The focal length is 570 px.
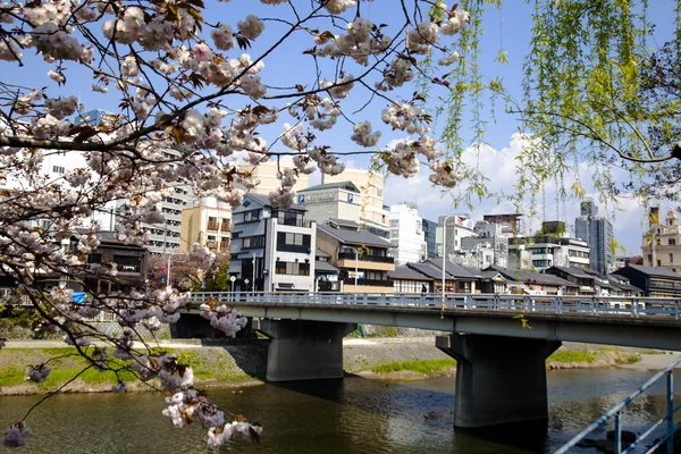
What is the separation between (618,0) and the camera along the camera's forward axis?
805 centimetres

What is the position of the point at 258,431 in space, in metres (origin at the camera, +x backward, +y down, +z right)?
(-5.56, 2.01, -0.81)

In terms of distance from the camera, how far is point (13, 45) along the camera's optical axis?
6172mm

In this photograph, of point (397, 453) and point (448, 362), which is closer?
point (397, 453)

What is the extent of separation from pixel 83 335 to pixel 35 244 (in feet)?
13.9

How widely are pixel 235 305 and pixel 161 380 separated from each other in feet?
120

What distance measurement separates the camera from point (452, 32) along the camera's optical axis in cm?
618

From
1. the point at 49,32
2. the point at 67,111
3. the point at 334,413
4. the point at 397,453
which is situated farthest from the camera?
the point at 334,413

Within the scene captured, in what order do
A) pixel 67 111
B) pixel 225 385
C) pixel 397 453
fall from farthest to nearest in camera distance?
pixel 225 385 → pixel 397 453 → pixel 67 111

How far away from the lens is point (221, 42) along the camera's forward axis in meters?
5.39

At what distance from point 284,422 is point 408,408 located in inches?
289

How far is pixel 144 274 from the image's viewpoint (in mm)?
45000

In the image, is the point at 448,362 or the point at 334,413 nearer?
the point at 334,413

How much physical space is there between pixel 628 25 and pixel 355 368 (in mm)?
35583

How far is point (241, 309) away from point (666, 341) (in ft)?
93.8

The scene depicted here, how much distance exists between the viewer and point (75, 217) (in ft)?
32.6

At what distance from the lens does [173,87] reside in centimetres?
721

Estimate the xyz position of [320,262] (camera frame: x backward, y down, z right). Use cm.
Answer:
(-6062, 382, -212)

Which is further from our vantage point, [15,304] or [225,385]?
[225,385]

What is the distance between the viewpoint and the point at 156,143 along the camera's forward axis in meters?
8.76

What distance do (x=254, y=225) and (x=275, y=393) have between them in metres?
25.0

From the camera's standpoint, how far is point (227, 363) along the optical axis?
123 ft

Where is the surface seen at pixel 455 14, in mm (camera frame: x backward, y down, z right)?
(-6113, -2295, 1242)
